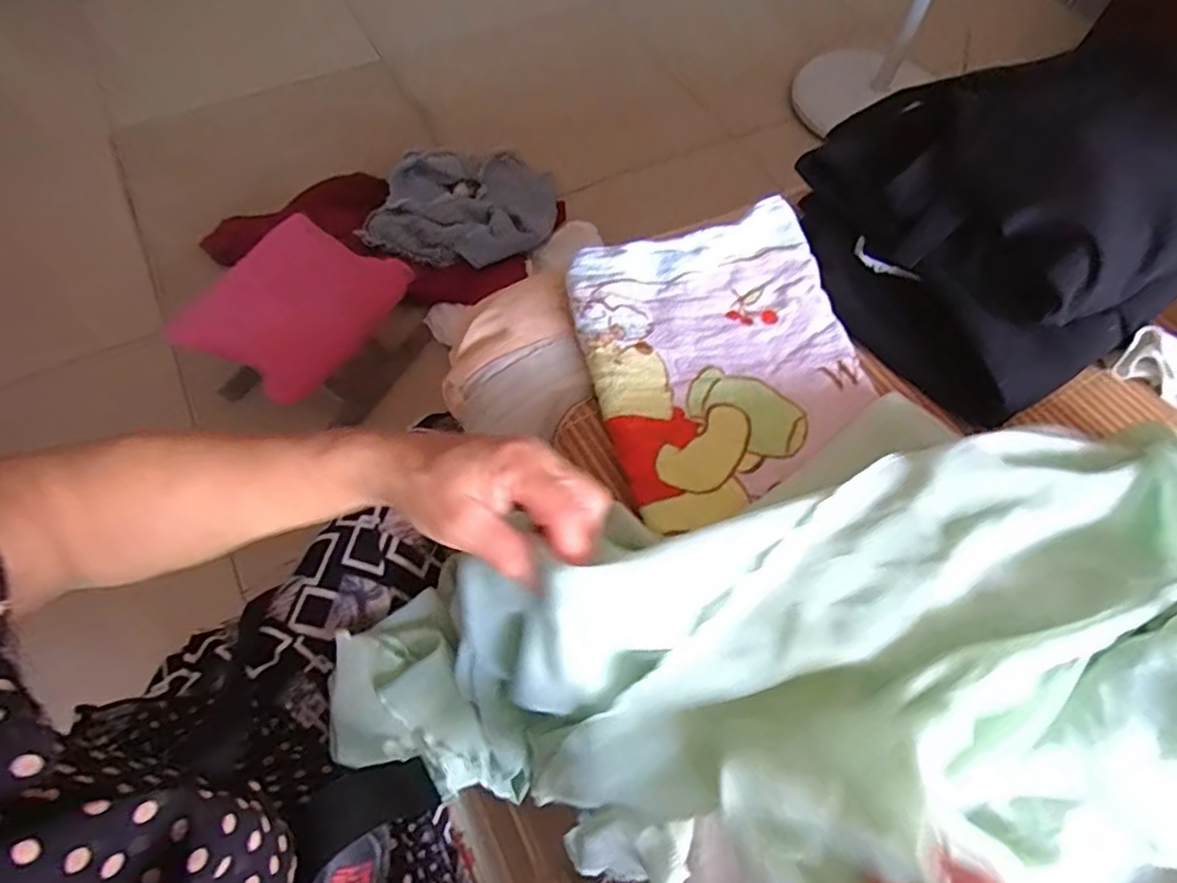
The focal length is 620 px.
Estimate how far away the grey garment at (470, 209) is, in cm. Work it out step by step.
Edges: (366, 219), (557, 221)
Actual span: about 35.2 cm
Apparent span = sqrt((557 - 366)^2 + (221 - 219)^2) = 191 px
Distance from the camera = focal length * actual span / apparent span = 620 * 35.2 / 191 = 114.3 cm
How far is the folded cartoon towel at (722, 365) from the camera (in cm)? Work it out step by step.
Edges: (637, 240), (741, 512)
Actual span: about 21.5 cm
Apparent span = sqrt((741 - 637)^2 + (512 - 240)^2) = 291 px
Distance from the camera = focal length * actual span / apparent span = 620 * 21.5 / 291 = 45.8 cm
